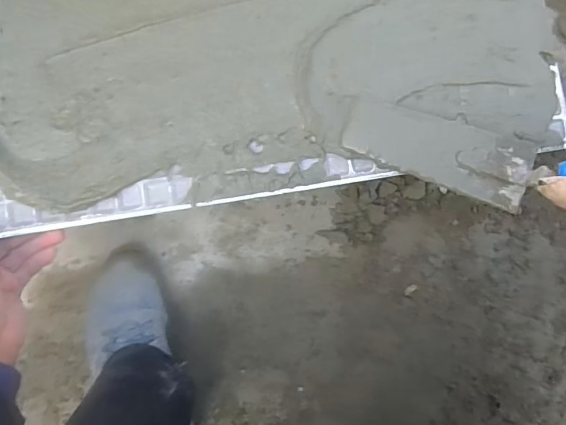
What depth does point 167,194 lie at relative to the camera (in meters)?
0.45

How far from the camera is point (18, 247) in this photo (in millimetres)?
459

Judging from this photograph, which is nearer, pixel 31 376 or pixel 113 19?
pixel 113 19

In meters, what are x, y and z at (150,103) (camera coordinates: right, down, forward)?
(-0.128, -0.106, 0.435)

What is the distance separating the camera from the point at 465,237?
0.60m

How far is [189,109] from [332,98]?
0.14m

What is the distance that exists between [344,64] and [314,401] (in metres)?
0.42

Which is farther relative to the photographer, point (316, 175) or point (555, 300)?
point (555, 300)

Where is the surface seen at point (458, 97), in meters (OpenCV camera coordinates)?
(0.179, -0.118, 0.463)

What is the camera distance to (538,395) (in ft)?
2.07

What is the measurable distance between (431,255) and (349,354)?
0.16 meters

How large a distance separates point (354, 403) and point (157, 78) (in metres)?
0.46

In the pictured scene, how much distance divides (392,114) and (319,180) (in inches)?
3.82

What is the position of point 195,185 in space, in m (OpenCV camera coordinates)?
(-0.085, -0.027, 0.445)

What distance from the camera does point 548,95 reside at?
467mm

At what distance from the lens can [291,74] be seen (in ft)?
1.45

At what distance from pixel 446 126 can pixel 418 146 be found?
0.107ft

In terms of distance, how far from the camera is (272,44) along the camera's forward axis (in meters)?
0.44

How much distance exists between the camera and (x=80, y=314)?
0.58m

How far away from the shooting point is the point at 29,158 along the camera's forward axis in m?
0.43

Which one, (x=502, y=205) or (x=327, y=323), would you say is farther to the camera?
(x=327, y=323)
